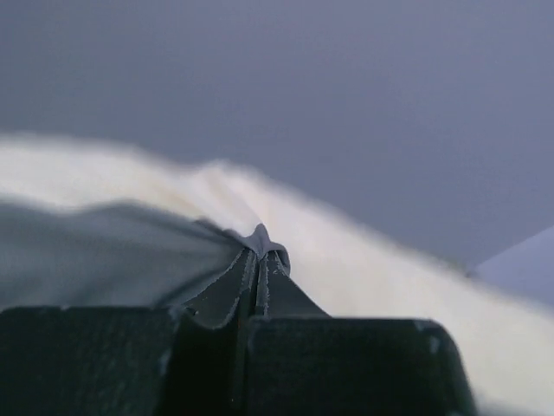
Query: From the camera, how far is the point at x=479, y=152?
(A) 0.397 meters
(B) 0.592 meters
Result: (B) 0.592 meters
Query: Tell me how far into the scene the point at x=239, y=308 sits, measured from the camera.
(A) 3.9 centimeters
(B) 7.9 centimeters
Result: (B) 7.9 centimeters
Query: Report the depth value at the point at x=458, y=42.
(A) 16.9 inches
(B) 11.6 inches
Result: (A) 16.9 inches
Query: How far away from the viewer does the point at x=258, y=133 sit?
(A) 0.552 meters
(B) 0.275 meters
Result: (A) 0.552 meters
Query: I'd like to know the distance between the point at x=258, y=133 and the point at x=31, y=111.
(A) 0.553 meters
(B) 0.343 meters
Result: (B) 0.343 meters
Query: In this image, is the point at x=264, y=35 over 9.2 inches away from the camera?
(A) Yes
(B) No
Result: (A) Yes
